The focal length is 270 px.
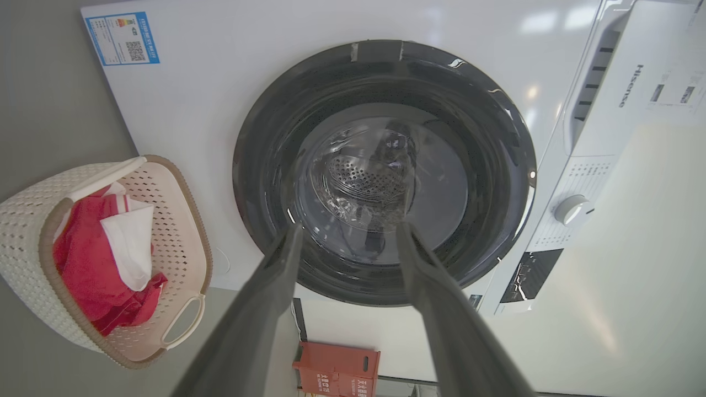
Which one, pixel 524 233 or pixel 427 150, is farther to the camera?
pixel 524 233

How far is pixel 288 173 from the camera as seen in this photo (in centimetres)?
47.0

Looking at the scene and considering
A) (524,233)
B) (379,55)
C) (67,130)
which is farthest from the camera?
(524,233)

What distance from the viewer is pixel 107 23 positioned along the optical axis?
39.0cm

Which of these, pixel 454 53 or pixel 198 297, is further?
pixel 198 297

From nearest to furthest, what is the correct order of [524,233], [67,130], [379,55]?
1. [379,55]
2. [67,130]
3. [524,233]

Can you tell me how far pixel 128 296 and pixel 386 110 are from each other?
51.2cm

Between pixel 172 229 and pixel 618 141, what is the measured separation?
32.14 inches

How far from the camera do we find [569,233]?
529 millimetres

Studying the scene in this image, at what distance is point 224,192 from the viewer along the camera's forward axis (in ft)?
1.710

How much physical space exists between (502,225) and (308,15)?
0.435 m

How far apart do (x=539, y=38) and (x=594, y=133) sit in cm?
18.9

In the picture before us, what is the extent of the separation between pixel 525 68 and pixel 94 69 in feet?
2.267

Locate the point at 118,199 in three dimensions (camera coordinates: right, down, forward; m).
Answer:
(-0.369, -0.016, 0.419)

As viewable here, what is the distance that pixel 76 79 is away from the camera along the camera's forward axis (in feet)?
1.349

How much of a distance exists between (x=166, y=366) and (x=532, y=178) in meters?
0.930

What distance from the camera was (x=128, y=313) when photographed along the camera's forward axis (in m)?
0.441

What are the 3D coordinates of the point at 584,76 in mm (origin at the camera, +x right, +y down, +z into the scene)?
(340, -193, 366)

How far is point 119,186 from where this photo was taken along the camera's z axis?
43.6cm

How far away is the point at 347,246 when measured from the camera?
57.6 centimetres

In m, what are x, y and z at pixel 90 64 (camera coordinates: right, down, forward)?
(-0.438, -0.247, 0.430)

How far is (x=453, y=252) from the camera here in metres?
0.494

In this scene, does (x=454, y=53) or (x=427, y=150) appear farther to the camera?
(x=427, y=150)
